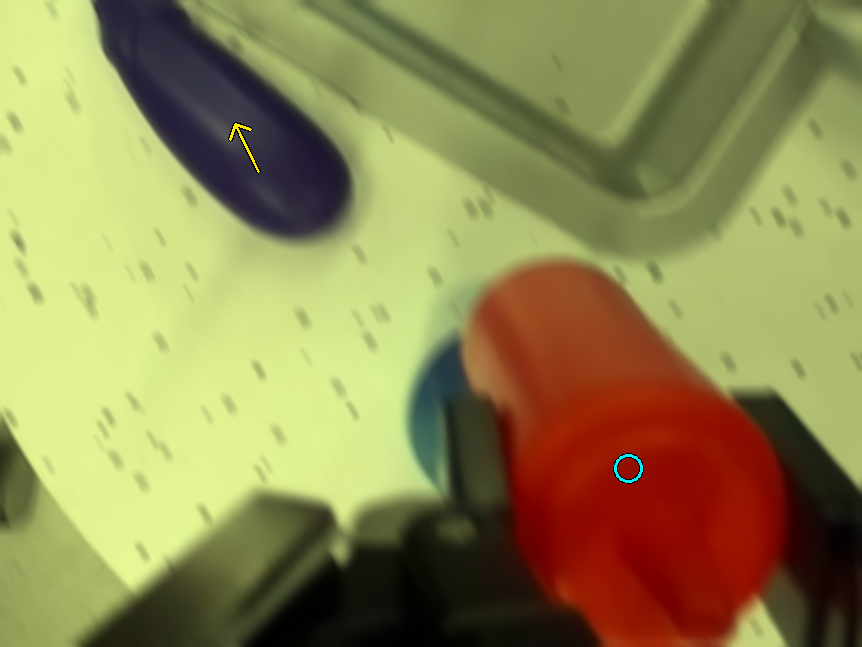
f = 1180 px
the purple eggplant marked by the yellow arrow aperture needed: 3 centimeters
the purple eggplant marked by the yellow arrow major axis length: 8 centimeters
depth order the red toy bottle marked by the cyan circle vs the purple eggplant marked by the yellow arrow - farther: the purple eggplant
